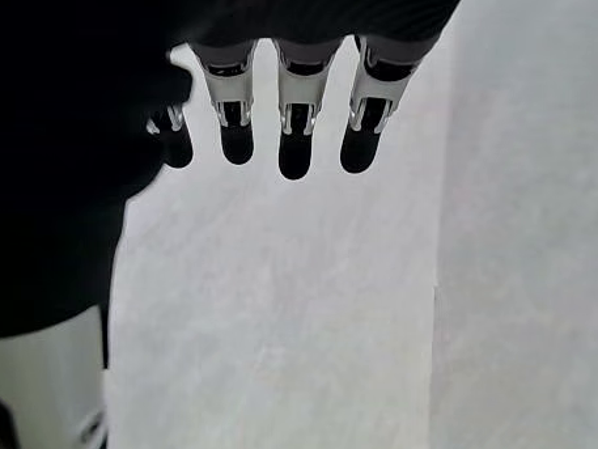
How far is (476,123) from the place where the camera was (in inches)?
16.07

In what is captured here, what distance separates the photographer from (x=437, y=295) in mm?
406

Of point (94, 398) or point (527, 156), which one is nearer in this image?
point (94, 398)

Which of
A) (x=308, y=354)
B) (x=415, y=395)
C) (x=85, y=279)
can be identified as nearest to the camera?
(x=85, y=279)

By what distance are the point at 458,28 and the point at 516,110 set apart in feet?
0.307

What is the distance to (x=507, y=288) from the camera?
375mm

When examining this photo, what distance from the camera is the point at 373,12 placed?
90 mm

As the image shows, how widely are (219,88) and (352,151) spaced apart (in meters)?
0.063

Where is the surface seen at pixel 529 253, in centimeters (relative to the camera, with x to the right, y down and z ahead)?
(19.1, 2.5, 36.3)

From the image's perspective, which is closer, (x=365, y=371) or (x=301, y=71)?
(x=301, y=71)

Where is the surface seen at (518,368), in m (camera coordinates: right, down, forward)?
(0.185, 0.123, 0.359)

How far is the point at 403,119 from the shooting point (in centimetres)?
38.2

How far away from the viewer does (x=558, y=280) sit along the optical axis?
342 mm

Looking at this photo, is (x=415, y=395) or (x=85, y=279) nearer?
(x=85, y=279)

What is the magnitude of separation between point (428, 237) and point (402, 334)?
94 millimetres

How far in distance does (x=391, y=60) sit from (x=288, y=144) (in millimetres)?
69

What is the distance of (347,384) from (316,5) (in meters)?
0.324

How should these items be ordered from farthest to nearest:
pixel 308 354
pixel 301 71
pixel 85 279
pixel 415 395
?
pixel 415 395 > pixel 308 354 > pixel 301 71 > pixel 85 279

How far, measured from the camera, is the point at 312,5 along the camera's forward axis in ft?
0.275

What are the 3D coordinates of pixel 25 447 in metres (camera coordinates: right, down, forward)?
(-0.047, 0.038, 0.065)

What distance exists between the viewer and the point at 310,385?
330mm

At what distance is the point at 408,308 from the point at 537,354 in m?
0.105

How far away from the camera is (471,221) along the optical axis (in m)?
0.404
